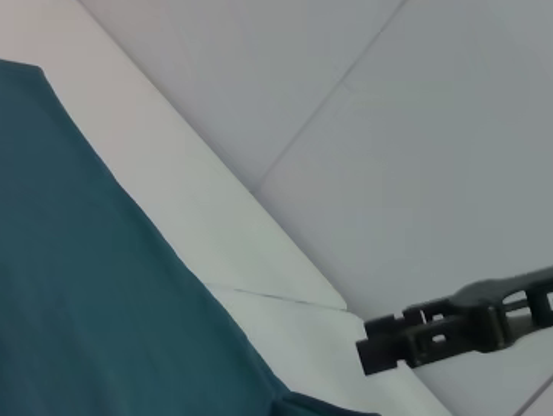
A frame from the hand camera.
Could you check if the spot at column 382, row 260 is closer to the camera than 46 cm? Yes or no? no
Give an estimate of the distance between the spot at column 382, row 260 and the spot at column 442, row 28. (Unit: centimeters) 23.9 cm
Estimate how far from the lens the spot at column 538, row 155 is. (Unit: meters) 0.867 m
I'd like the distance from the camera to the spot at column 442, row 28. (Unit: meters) 0.928 m
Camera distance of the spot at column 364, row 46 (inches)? 38.3 in
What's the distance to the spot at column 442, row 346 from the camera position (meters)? 0.542 m
